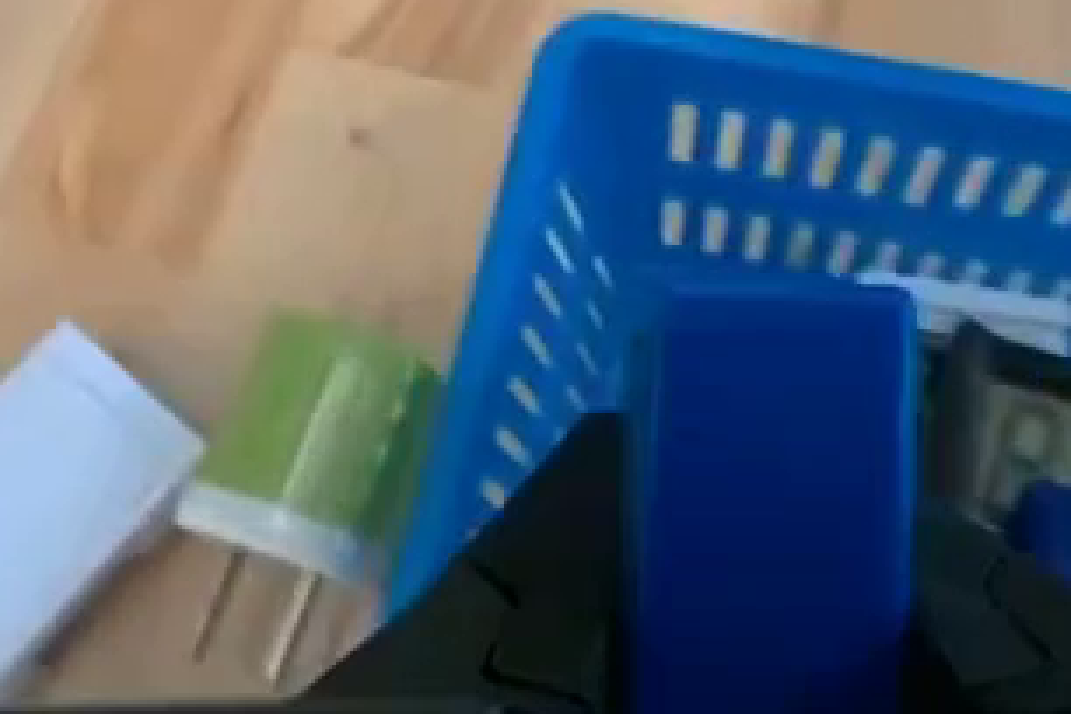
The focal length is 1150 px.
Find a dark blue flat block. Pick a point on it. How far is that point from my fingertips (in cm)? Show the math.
Where the fingertips would meet: at (719, 471), depth ≈ 10.9 cm
Dark blue flat block: at (775, 498), depth ≈ 6.8 cm
Forward = object depth - fingertip depth = 6.8 - 10.9 = -4.1 cm
Right of the fingertips ≈ -0.1 cm
Down from the fingertips ≈ -0.5 cm
Total distance = √(forward² + right² + down²) = √((-4.1)² + (-0.1)² + (-0.5)²) = 4.1 cm
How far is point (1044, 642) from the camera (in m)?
0.064
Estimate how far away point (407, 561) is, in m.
0.132
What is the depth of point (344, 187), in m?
0.210
